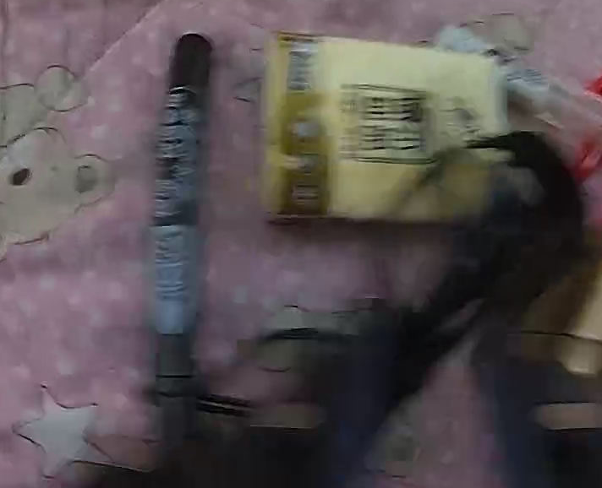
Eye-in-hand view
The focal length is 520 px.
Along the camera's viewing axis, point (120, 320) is sixteen centimetres out.
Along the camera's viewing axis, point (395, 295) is eighteen centimetres out.
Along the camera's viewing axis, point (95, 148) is seventeen centimetres out.
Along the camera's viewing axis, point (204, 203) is seventeen centimetres out.
